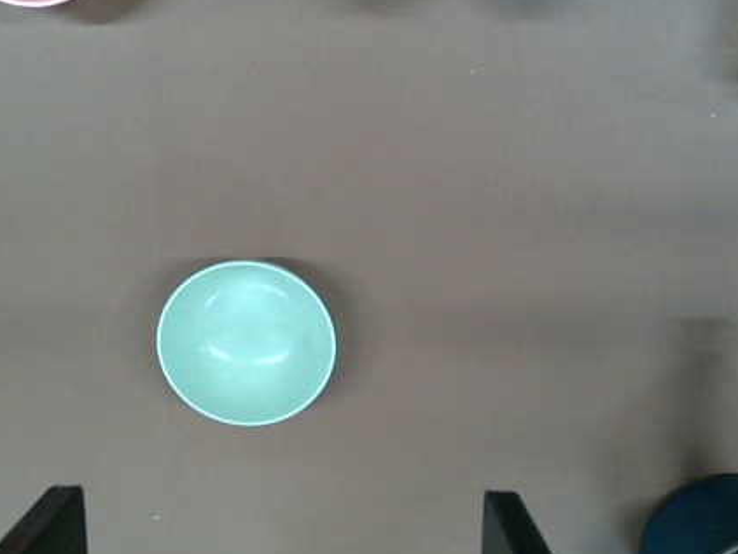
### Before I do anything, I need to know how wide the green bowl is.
13.8 cm

